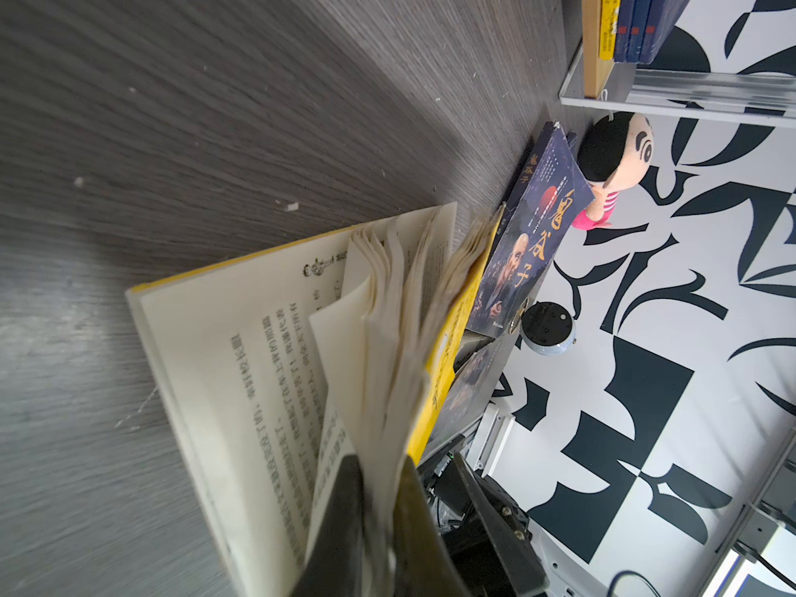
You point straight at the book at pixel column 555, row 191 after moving 8.3 inches right and 0.3 inches up.
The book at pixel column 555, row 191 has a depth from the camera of 14.9 inches.
